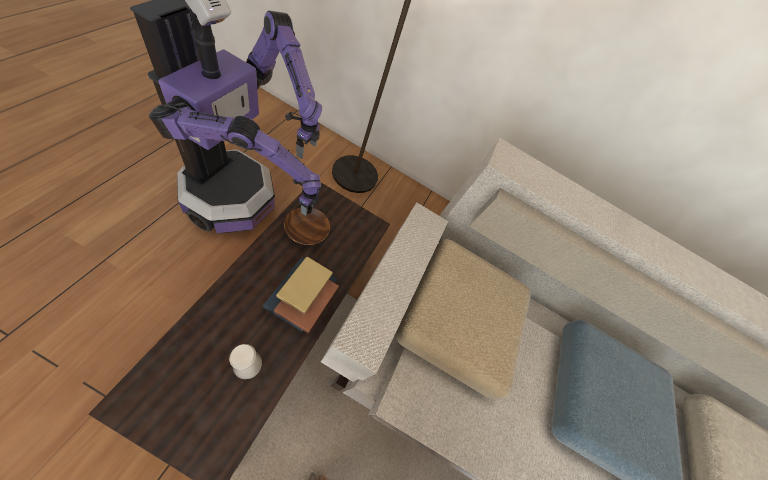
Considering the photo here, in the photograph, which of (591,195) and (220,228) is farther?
(220,228)

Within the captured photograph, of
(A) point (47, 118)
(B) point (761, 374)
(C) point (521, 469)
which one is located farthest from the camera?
(A) point (47, 118)

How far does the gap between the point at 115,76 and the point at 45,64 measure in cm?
39.1

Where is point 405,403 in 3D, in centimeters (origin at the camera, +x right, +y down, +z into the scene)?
(8.1, 61.6, 114.5)

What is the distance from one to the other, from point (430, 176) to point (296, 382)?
1717 mm

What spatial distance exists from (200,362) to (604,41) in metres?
2.210

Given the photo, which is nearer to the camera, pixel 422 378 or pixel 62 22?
pixel 422 378

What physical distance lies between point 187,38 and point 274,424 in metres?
1.674

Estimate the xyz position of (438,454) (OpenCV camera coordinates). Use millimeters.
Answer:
(198, 781, 1106)

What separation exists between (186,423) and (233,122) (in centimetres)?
105.1

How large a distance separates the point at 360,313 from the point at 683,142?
6.015ft

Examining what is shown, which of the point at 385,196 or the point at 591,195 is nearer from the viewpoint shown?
the point at 591,195

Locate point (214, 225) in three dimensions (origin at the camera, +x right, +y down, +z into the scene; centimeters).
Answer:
(-94.5, -8.1, 169.3)

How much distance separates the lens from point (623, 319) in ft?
4.908

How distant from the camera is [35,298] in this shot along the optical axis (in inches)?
55.92

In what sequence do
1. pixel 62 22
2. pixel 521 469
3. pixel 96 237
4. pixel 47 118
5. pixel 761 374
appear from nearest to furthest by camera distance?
pixel 521 469, pixel 761 374, pixel 96 237, pixel 47 118, pixel 62 22

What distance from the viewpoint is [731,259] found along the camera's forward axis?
185.1cm

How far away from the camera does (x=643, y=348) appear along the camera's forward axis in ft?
5.182

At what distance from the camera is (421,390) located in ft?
3.887

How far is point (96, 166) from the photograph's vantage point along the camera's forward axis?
1814 mm

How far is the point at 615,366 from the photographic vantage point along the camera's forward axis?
1.330 m

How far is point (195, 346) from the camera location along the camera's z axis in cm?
115.6

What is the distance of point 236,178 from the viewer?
175.6 cm
